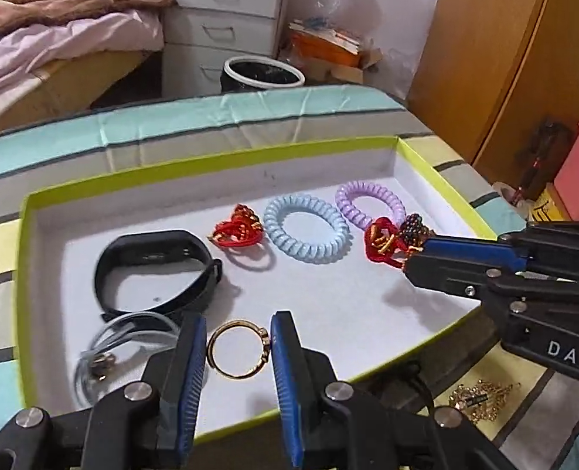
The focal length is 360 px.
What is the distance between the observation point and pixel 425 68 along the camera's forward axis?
1345mm

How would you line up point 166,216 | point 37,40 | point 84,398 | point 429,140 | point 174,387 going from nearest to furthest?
point 174,387 < point 84,398 < point 166,216 < point 429,140 < point 37,40

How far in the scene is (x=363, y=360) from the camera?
179 millimetres

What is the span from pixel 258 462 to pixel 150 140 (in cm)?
24.3

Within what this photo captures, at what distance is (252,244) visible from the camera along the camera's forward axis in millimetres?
204

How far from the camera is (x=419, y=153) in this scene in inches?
13.42

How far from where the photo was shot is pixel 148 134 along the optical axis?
27.4cm

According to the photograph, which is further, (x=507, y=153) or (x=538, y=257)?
(x=507, y=153)

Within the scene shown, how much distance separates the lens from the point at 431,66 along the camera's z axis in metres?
1.276

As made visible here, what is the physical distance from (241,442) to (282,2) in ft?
3.915

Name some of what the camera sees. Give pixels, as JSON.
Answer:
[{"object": "black fitness band", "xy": [157, 255]}, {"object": "blue spiral hair tie", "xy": [274, 230]}, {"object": "purple spiral hair tie", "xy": [347, 201]}, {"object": "gold bangle", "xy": [262, 341]}]

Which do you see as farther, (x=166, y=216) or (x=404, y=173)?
(x=404, y=173)

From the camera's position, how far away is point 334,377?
9.1cm

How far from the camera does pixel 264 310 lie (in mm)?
187

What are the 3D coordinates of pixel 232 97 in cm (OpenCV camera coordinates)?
(-5.3, -13.6, 33.4)

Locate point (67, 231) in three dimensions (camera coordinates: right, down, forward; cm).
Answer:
(-13.6, -0.2, 19.1)

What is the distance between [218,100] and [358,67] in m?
1.190

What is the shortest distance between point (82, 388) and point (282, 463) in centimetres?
9.5
